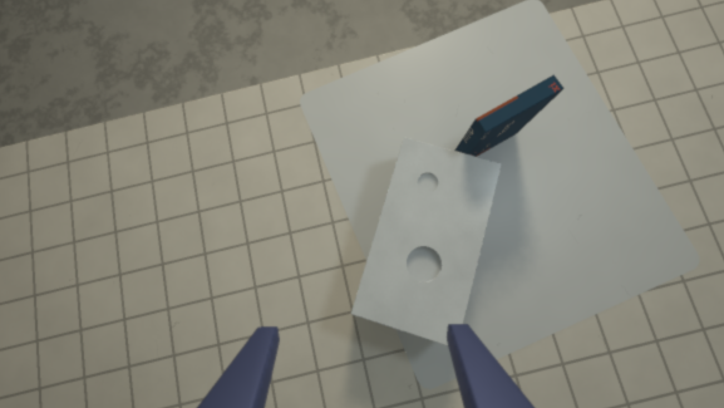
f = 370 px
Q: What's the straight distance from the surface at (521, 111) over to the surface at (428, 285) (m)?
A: 0.142
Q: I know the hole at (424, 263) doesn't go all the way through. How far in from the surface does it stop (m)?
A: 0.006
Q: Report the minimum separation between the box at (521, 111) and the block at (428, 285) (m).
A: 0.005
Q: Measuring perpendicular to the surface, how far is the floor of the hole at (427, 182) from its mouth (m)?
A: 0.003
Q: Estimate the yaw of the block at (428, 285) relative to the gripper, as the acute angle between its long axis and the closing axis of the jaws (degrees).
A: 72
